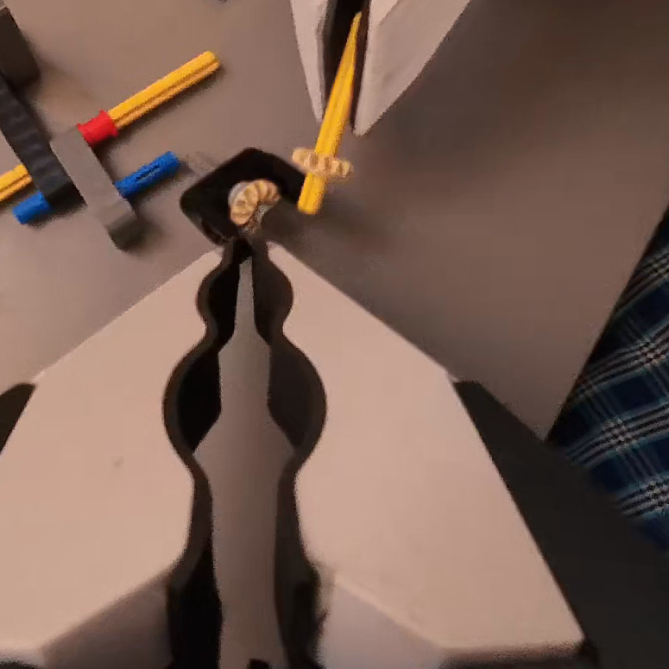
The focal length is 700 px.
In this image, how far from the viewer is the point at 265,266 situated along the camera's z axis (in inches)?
4.79

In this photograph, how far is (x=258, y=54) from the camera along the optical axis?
17.6cm

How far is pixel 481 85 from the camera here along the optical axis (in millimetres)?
186

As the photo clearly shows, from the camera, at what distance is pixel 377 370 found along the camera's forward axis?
99 millimetres

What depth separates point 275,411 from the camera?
0.358ft

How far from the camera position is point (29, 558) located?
68 mm

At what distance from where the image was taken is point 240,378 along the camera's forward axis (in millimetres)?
168
